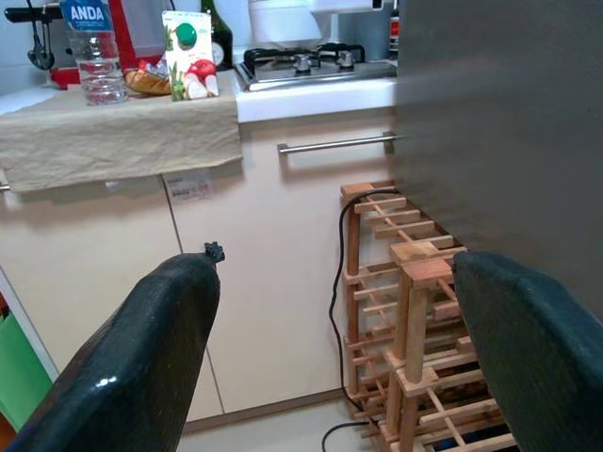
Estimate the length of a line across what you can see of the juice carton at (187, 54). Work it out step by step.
Real size: about 6.4 cm
Opposite edges: (166, 56), (212, 52)
Size in pixels = sqrt((212 - 166)^2 + (56 - 52)^2) = 46 px
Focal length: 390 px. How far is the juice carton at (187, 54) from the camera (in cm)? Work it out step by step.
Depth = focal length * real size / size in pixels = 390 * 6.4 / 46 = 54.3 cm
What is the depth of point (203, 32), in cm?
53.7
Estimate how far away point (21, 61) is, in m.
0.933
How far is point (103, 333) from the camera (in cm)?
6.4
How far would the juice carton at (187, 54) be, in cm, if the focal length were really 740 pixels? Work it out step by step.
Depth = focal length * real size / size in pixels = 740 * 6.4 / 46 = 103.0 cm
